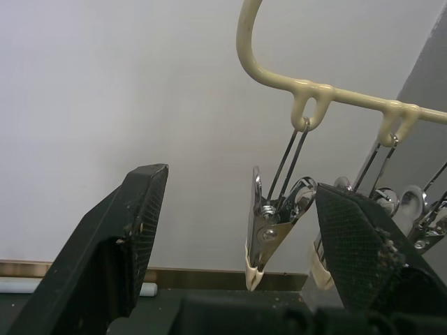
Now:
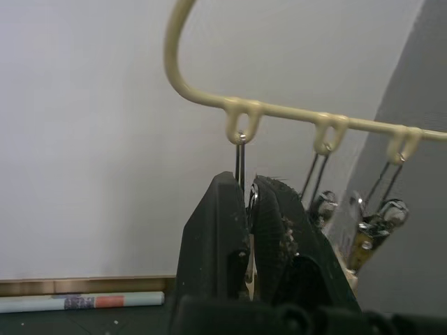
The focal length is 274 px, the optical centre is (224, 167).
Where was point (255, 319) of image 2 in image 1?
on the gripper
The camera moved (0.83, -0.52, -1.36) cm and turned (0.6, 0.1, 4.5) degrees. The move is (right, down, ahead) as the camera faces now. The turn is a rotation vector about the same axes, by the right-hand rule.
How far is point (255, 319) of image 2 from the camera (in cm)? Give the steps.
Match in image 1: it moves with the camera, so can't triangulate
Estimated depth: about 4.8 cm
